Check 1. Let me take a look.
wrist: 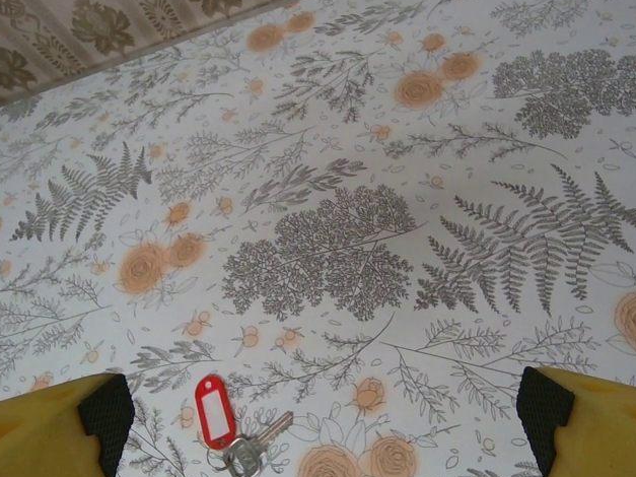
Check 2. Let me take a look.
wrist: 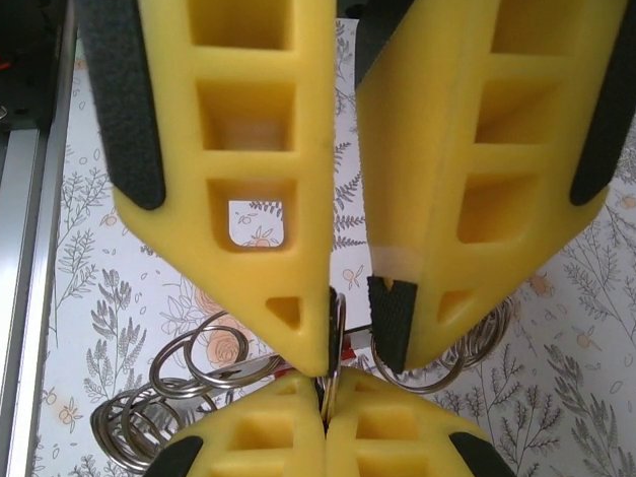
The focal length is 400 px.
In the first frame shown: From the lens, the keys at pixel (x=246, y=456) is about 25.7 cm away.
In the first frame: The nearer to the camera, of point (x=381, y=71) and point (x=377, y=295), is point (x=377, y=295).
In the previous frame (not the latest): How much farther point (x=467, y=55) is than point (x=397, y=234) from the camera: 5.0 cm.
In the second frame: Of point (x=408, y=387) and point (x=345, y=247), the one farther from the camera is point (x=345, y=247).
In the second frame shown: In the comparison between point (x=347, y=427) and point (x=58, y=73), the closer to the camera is point (x=347, y=427).
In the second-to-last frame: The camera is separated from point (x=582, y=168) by 27.9 cm.
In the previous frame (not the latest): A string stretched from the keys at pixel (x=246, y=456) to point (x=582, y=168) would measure 30.4 cm.
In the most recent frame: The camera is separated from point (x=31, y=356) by 24.8 cm.
